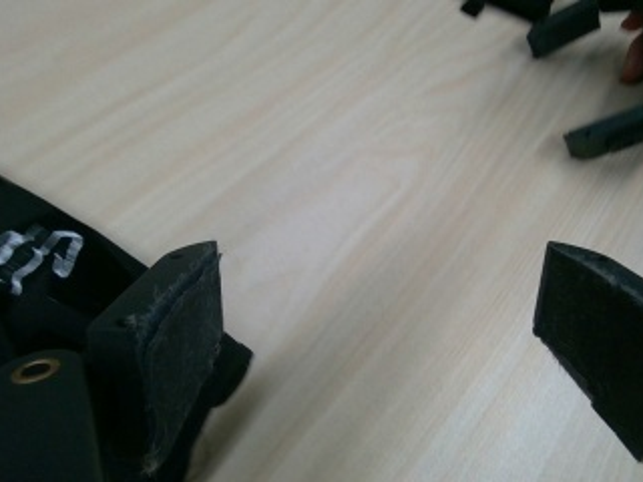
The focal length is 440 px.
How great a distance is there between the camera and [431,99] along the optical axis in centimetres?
25.6

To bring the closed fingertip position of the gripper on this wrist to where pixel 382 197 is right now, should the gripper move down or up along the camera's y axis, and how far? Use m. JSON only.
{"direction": "up", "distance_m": 0.030}

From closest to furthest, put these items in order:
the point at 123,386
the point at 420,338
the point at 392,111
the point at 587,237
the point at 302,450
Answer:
the point at 123,386 < the point at 302,450 < the point at 420,338 < the point at 587,237 < the point at 392,111

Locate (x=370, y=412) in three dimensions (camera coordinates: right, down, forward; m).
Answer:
(0.020, 0.070, 0.176)

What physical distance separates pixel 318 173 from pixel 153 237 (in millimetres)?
85

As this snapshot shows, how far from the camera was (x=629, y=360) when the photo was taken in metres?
0.071

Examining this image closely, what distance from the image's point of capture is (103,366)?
66 millimetres

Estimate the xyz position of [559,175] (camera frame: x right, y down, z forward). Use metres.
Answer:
(0.134, -0.037, 0.238)

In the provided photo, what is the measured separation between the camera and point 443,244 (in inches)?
8.37

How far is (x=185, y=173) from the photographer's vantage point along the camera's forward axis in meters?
0.220

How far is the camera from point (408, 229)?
0.215 metres

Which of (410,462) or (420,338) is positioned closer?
(410,462)

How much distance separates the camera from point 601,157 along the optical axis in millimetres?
246

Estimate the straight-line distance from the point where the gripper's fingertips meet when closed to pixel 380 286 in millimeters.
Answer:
89

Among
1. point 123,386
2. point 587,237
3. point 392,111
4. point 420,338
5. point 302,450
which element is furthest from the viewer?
point 392,111

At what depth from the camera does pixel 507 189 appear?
230 mm

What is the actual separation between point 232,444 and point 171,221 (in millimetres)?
102

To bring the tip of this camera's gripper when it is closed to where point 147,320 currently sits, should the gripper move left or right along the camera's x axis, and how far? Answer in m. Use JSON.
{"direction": "left", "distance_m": 0.041}

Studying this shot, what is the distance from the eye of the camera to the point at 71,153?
0.220 metres

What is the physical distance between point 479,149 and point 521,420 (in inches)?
5.59

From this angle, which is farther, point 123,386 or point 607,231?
point 607,231

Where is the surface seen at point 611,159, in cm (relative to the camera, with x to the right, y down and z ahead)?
(17.0, -4.8, 24.5)

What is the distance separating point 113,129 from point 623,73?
31.4 centimetres

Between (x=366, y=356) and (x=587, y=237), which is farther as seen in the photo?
(x=587, y=237)

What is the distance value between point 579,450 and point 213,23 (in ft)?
0.974

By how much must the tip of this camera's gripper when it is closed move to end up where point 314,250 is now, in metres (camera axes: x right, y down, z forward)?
(-0.018, -0.003, 0.093)

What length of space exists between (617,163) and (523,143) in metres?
0.057
